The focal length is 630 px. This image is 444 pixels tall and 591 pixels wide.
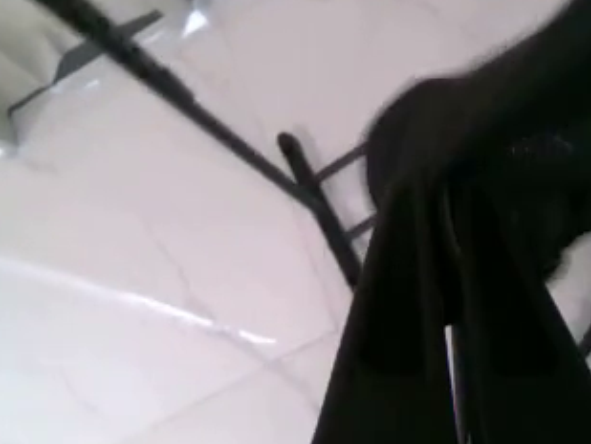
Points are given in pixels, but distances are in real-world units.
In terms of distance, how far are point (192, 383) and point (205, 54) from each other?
0.73 m

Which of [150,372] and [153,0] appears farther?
[153,0]

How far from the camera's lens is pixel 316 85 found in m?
1.31

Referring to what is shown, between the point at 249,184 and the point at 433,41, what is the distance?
474mm

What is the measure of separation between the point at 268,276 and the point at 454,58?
559mm

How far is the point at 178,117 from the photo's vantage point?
1.43 metres

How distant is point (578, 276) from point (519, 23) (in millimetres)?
512

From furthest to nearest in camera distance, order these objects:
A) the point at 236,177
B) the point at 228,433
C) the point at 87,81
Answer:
the point at 87,81, the point at 236,177, the point at 228,433

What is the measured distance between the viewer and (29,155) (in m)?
1.59

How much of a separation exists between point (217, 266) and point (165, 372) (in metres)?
0.22

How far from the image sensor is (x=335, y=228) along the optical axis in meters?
1.15

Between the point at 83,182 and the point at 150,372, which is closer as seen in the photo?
the point at 150,372

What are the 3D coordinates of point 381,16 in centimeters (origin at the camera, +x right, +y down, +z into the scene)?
(18.4, -43.7, 129.3)

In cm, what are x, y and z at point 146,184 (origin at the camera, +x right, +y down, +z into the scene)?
(-31.8, -8.3, 141.3)

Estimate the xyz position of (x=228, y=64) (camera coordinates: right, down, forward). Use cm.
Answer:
(-14.6, -35.8, 142.9)

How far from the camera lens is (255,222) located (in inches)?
49.84

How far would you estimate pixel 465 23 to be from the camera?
1.20 meters

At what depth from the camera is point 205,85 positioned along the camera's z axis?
1.44 metres

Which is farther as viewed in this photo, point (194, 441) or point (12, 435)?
point (12, 435)

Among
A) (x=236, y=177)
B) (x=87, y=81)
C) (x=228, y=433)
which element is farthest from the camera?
(x=87, y=81)

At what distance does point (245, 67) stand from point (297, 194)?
1.486ft

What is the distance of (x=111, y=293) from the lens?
1356mm

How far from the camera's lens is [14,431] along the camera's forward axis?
134.5cm
